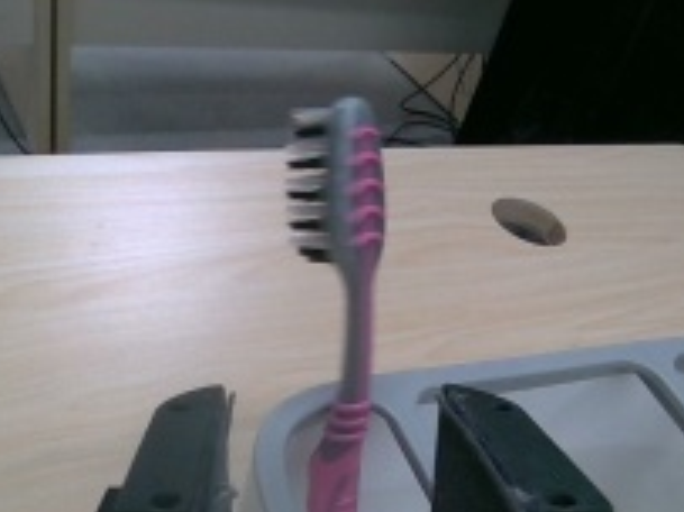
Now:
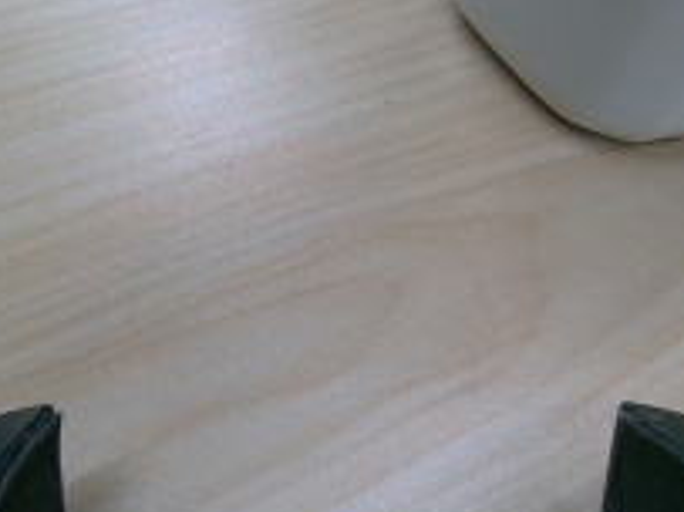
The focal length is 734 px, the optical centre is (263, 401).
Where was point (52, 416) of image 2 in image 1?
on the gripper
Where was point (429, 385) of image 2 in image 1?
out of view
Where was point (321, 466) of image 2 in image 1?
out of view
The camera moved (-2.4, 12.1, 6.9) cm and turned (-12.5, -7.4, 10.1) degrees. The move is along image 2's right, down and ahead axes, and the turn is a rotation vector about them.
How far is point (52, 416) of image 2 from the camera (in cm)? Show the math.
In image 1: it moves with the camera, so can't triangulate
Depth by eye ≈ 8.9 cm
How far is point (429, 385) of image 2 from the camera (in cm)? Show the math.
In image 1: out of view, so can't triangulate
Depth by eye ≈ 11.8 cm
